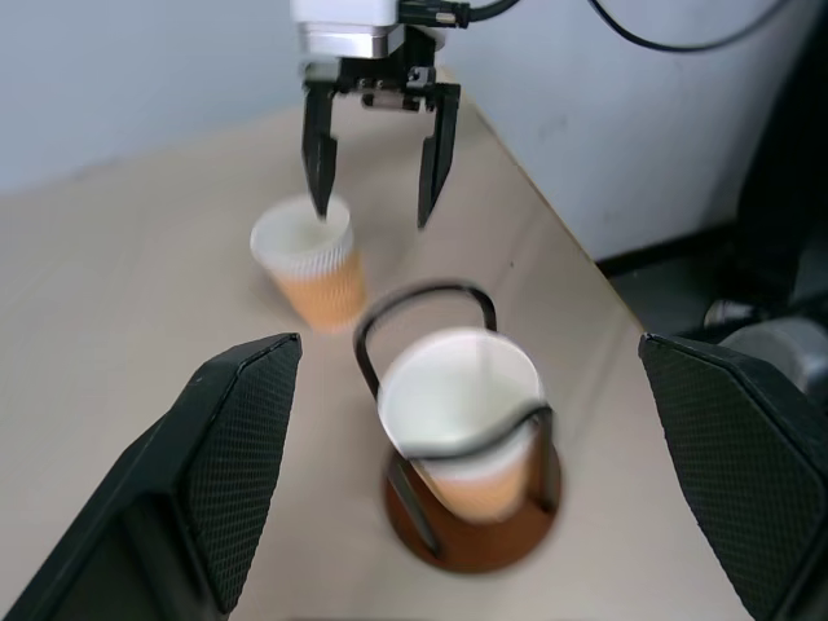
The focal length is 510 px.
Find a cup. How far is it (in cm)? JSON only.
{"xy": [308, 255], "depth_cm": 32.7}
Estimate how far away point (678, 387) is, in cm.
9.0
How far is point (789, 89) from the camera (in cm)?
88.4
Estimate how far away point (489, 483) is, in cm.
22.0
